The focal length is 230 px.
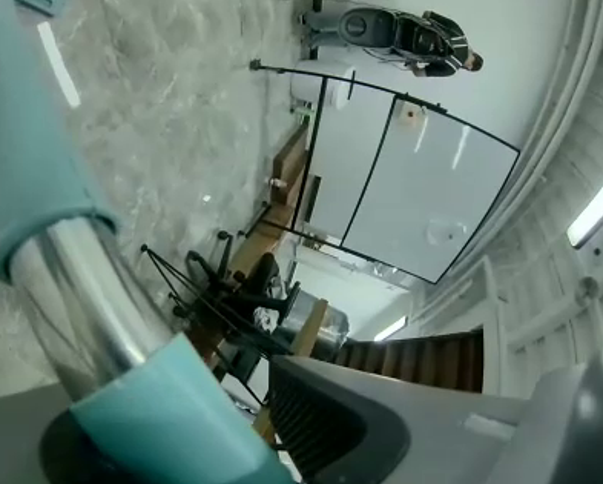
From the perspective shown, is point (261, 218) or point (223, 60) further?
point (261, 218)

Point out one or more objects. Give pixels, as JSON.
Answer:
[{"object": "teal sleeve", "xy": [175, 435]}]

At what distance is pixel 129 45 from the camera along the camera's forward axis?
0.43m

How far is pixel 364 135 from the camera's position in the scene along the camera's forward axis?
259.6 cm

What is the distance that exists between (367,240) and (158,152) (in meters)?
1.69

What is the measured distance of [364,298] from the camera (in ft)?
13.55

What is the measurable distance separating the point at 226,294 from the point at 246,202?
79.2 centimetres

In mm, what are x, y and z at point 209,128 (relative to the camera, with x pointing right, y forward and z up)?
(-415, 994, 559)

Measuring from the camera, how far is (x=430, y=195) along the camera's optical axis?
1.63 meters

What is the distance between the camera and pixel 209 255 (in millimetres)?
1436

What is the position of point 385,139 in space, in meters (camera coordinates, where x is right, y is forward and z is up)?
(0.567, 1.482, 0.653)

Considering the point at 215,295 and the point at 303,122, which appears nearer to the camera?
the point at 215,295

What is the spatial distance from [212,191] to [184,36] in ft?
2.56

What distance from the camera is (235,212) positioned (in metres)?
1.66

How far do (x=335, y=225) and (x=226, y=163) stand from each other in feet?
8.03

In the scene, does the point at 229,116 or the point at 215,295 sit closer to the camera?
the point at 229,116

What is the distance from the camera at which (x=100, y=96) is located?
0.41 metres

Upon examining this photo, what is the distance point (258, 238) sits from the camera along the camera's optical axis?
6.639 feet
